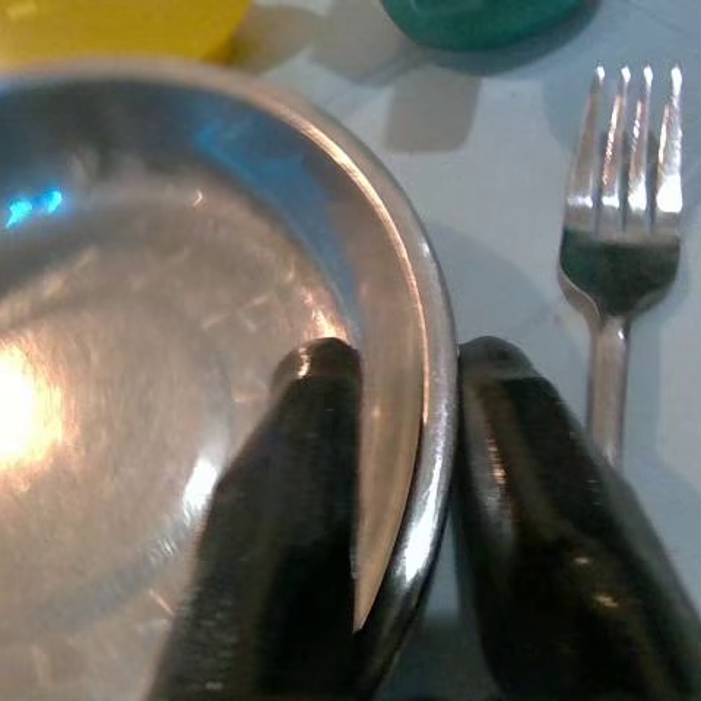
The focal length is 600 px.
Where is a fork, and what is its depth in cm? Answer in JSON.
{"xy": [619, 251], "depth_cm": 11.7}
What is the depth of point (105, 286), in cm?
14.5
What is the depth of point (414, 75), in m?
0.17
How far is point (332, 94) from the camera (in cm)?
17.7
